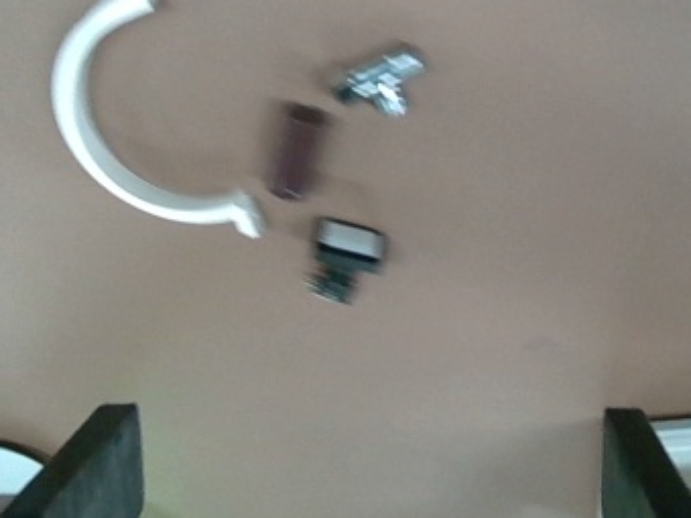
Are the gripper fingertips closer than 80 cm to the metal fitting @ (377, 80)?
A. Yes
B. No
A. Yes

